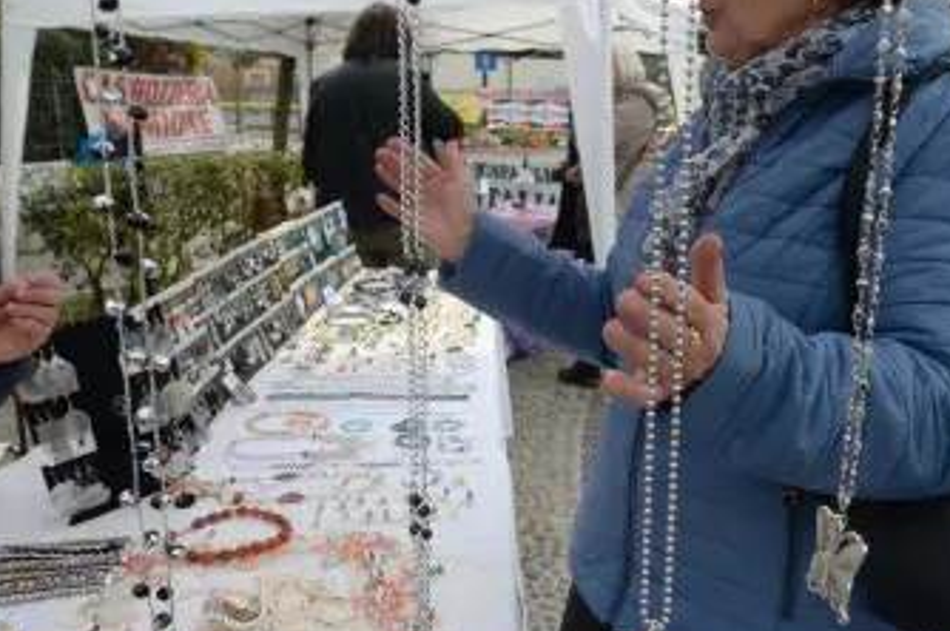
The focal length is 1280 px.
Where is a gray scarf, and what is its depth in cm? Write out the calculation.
Position in the image: (740, 126)
Opposite edges: (644, 248), (854, 7)
Size in pixels = √((854 − 644)² + (248 − 7)²) = 320 px
Physical size ≈ 27.6 cm
Distance from the camera = focal length × physical size / size in pixels = 1280 × 27.6 / 320 = 110.4 cm
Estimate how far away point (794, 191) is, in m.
1.04
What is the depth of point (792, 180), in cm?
104.2
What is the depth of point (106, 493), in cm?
173.5
